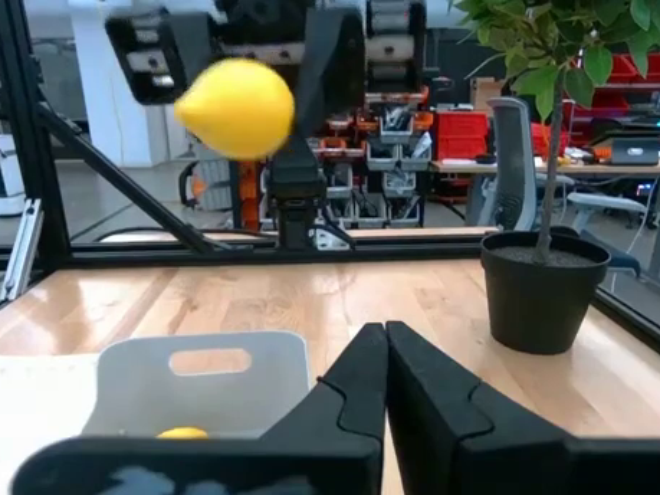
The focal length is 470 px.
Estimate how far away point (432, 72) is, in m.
2.16
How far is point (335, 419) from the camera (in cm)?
6.1
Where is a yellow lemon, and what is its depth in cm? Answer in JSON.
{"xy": [235, 108], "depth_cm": 20.4}
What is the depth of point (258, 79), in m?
0.21
